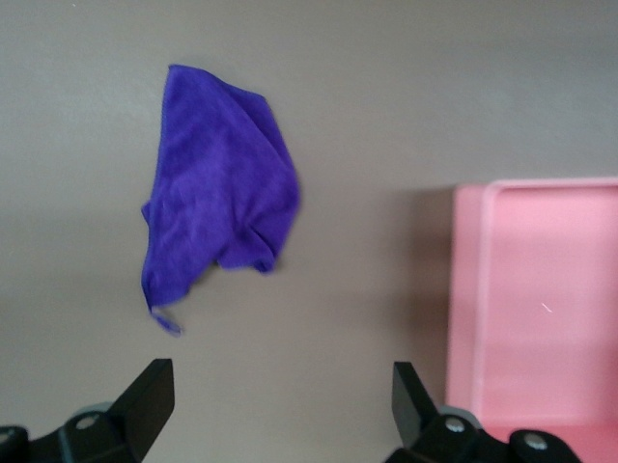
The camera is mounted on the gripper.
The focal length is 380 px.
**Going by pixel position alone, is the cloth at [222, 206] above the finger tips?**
yes

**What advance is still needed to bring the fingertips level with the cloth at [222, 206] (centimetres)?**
24.0 cm

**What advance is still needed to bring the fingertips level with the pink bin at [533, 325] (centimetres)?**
26.5 cm

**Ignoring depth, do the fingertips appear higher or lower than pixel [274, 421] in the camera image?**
higher

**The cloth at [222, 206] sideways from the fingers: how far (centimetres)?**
left 8.1 cm

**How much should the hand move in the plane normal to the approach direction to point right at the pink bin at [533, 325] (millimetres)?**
right 276 mm and down 81 mm

